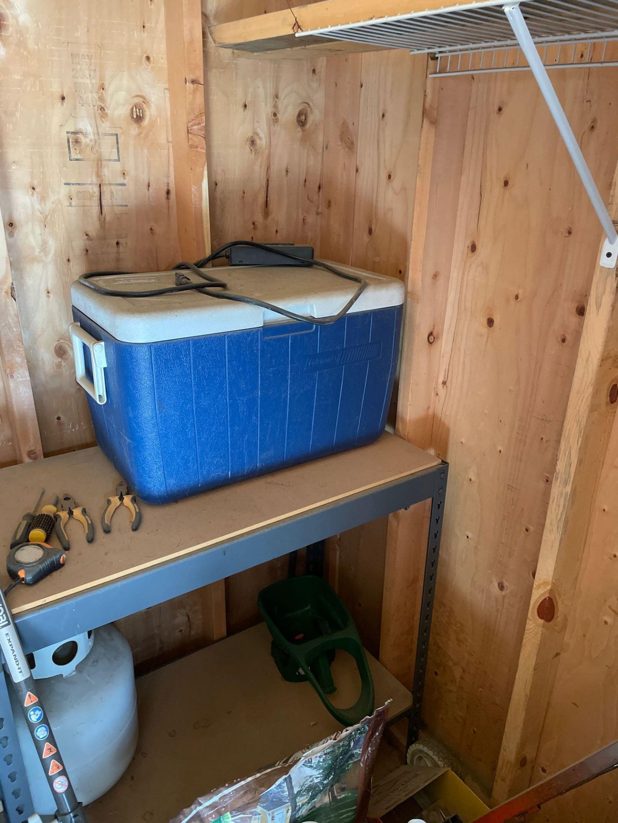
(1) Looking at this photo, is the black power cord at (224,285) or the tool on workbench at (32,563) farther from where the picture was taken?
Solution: The black power cord.
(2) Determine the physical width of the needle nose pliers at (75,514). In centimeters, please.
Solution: 6.0 cm.
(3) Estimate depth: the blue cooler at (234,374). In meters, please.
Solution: 1.372 m.
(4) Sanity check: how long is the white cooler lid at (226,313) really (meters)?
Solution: 0.554 m.
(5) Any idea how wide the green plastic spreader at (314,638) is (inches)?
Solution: 8.0 in.
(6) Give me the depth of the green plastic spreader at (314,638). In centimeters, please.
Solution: 186.0 cm.
